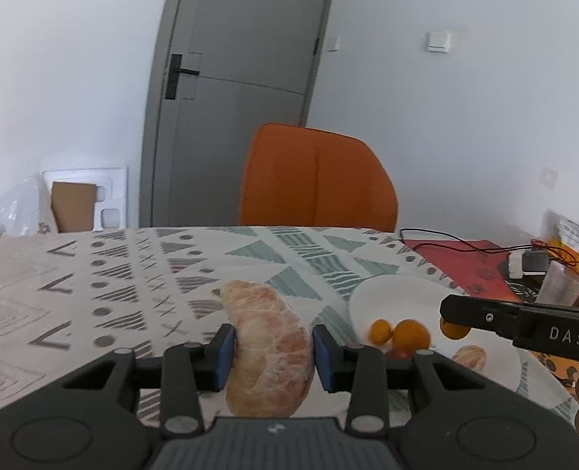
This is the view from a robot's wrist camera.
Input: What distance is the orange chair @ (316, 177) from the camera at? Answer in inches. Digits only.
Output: 32.1
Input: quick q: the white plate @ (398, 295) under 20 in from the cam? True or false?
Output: True
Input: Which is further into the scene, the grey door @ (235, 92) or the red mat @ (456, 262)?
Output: grey door
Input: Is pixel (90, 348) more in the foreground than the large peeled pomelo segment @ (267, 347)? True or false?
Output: False
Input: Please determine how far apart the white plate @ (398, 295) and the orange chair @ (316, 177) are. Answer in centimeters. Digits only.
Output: 52.8
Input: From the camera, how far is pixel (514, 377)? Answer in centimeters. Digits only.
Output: 22.3
